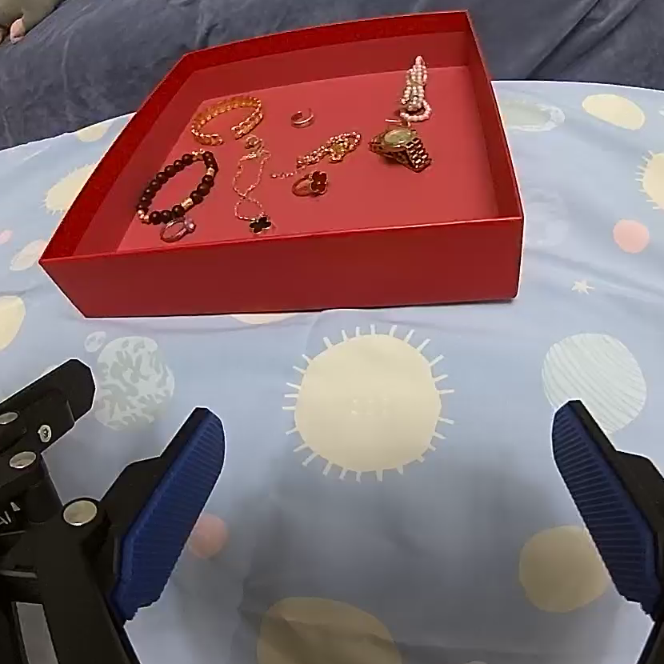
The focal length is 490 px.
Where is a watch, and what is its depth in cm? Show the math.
Position in the image: (399, 146)
Edges: (379, 133), (430, 159)
Size in pixels = √((430 - 379)² + (159 - 133)²) = 57 px
True size ≈ 3.4 cm
Distance from the camera = focal length · true size / size in pixels = 490 · 3.4 / 57 = 29.2 cm
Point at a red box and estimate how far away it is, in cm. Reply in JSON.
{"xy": [390, 236], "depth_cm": 19.1}
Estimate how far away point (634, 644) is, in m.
0.119
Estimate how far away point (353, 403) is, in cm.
20.0
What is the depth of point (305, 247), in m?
0.198
